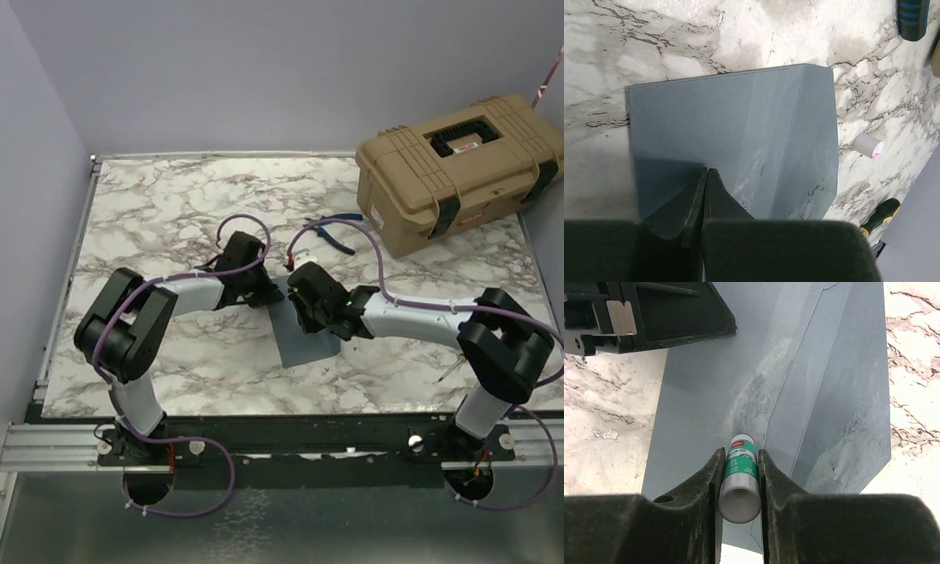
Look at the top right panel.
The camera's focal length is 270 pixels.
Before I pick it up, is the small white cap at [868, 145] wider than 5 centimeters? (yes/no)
No.
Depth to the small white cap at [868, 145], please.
~10.3 inches.
